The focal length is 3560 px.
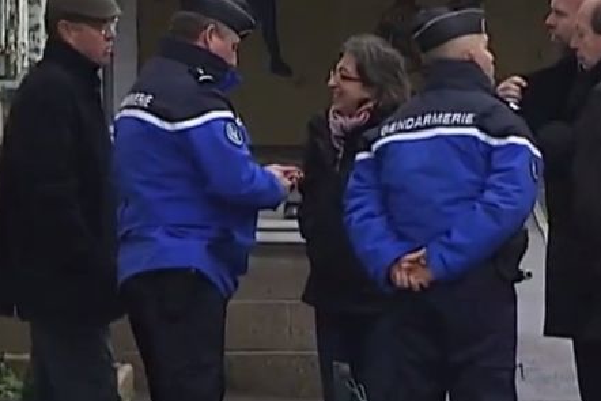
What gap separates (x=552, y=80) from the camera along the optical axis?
11370 millimetres

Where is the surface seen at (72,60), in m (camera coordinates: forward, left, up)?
(10.76, 0.69, 0.42)

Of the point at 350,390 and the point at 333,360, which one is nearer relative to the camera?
the point at 350,390

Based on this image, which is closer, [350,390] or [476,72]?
[350,390]

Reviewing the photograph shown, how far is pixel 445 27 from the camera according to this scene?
10.4 metres

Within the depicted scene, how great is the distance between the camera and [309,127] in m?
11.5

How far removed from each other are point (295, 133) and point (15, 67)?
21416 mm

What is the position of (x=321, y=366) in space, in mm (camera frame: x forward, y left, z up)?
(11570, -68, -539)

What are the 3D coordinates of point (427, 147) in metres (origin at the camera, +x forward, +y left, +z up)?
(10.17, -0.36, 0.15)

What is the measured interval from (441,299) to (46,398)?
1.55 metres

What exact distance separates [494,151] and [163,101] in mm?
1134

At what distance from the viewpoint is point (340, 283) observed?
11110 millimetres

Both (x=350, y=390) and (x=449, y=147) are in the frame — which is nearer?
(x=350, y=390)

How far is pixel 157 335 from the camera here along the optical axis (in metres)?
10.7

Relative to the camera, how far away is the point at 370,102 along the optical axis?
11.1 metres

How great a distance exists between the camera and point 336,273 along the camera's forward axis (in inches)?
437

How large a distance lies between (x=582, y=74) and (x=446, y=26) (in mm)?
700

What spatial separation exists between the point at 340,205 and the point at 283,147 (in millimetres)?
28992

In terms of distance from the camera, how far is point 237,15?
10.9 meters

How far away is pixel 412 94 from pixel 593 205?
1009 mm

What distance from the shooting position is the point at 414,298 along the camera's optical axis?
1031 cm
